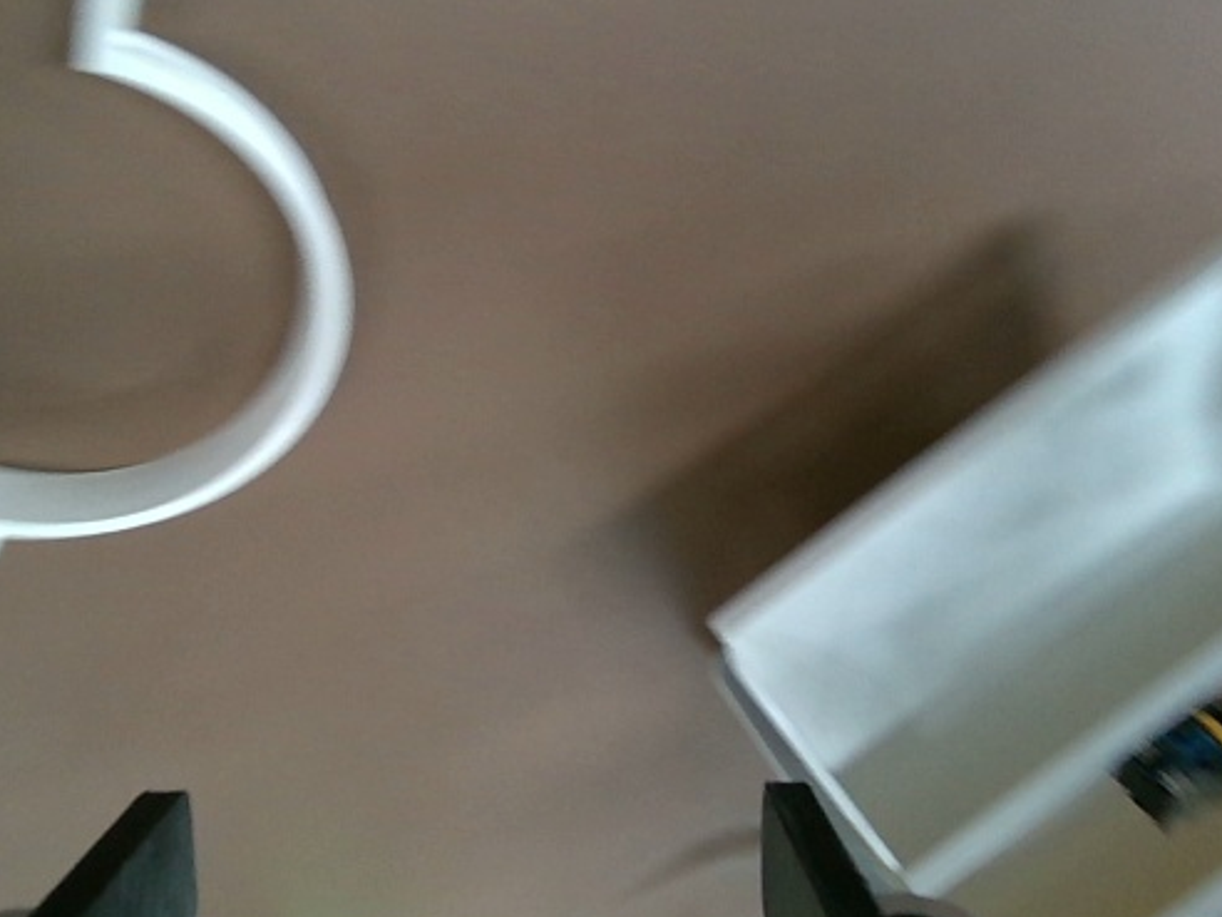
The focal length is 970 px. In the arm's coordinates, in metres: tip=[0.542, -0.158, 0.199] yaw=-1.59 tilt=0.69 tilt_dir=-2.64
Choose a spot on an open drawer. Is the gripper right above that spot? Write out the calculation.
Open drawer: pixel (1034, 582)
Going straight down, the gripper lands at: (269, 277)
Offset right in the image ~ 0.322 m
Offset up in the image ~ -0.200 m
Image right, in the arm's axes = (cos(yaw), sin(yaw)) = (cos(-1.59), sin(-1.59)) = (-0.019, -1.000)
Image up, in the arm's axes = (-sin(yaw), cos(yaw)) = (1.000, -0.019)
Move = offset right * image right + offset up * image up = 0.322 * (-0.019, -1.000) + (-0.200) * (1.000, -0.019) = (-0.206, -0.318) m
Target = tip + move = (0.542, -0.158) + (-0.206, -0.318) = (0.336, -0.476) m
Length of the move = sqrt((-0.206)**2 + (-0.318)**2) = 0.379 m
Lined up (within 0.02 m)? 0.379 >= 0.02, so no
